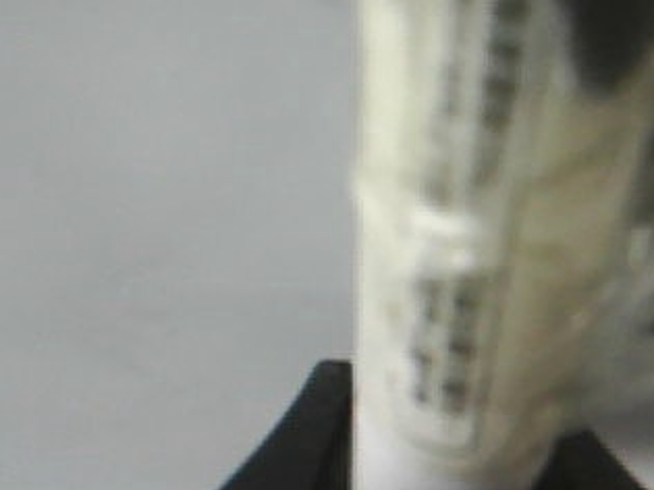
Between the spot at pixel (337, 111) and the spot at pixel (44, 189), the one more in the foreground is the spot at pixel (337, 111).
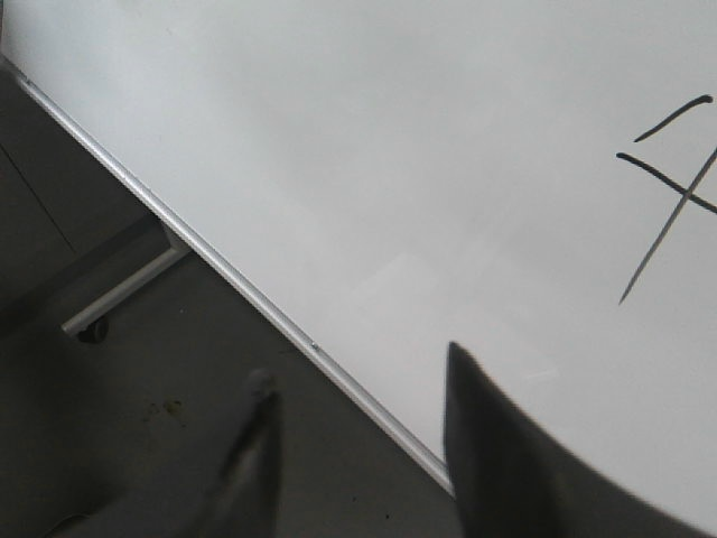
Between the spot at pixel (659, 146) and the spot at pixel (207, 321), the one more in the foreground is the spot at pixel (659, 146).
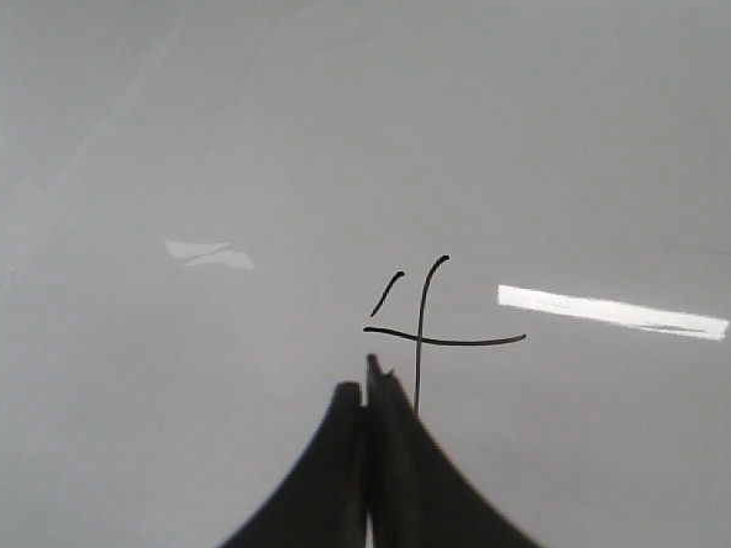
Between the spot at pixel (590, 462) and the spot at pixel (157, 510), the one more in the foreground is the spot at pixel (590, 462).
